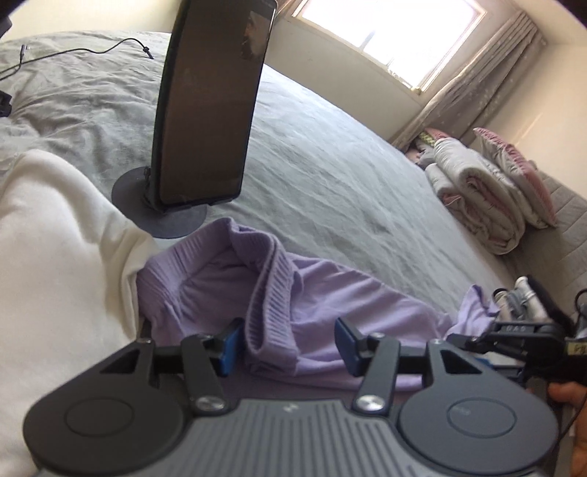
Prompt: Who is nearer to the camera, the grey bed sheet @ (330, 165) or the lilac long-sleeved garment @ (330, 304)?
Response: The lilac long-sleeved garment

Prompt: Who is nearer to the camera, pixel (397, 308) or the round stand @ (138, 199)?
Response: The round stand @ (138, 199)

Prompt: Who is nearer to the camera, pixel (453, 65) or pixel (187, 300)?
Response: Pixel (187, 300)

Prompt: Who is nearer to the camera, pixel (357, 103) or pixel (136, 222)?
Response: Pixel (136, 222)

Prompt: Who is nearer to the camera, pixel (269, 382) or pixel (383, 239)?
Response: Pixel (269, 382)

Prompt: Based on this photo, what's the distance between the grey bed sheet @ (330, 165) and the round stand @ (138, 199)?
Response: 0.380 meters

